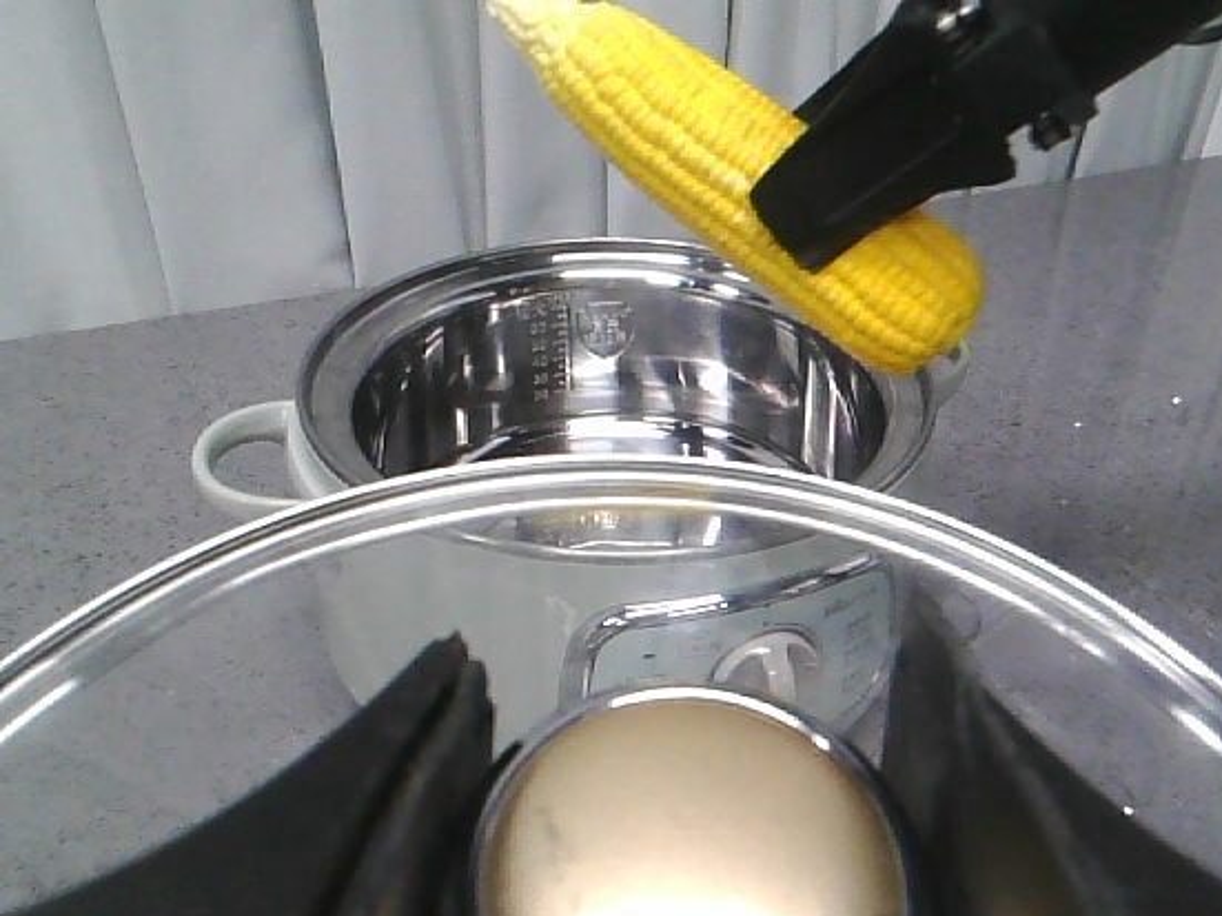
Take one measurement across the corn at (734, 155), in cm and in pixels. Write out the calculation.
Physical size ≈ 4.4 cm
Opposite edges: (685, 223), (775, 102)
Size in the image = √((775 - 685)² + (223 - 102)²) = 151 px
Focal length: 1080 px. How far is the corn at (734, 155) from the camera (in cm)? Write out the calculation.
Depth = focal length · physical size / size in the image = 1080 · 4.4 / 151 = 31.5 cm
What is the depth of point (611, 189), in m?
0.815
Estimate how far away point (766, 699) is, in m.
0.104
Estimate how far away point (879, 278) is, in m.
0.320
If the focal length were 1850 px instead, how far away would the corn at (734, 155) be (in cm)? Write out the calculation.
Depth = focal length · physical size / size in the image = 1850 · 4.4 / 151 = 53.9 cm
